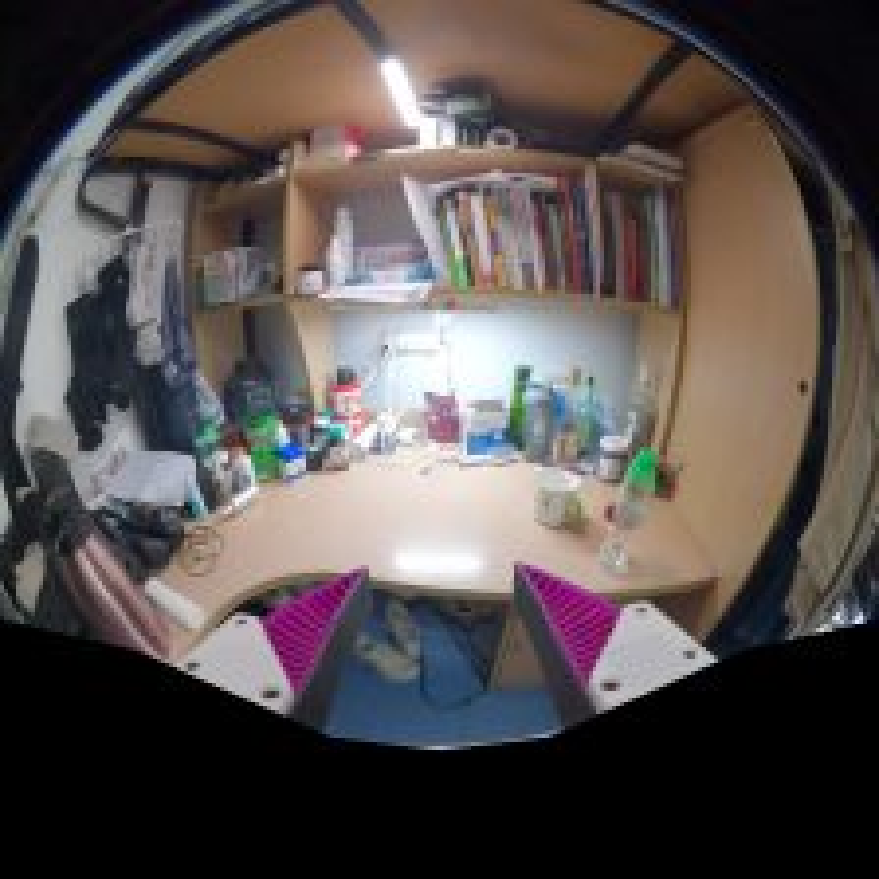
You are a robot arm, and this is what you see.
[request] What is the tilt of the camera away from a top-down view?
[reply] 67 degrees
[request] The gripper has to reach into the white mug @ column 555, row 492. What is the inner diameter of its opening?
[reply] 4 in
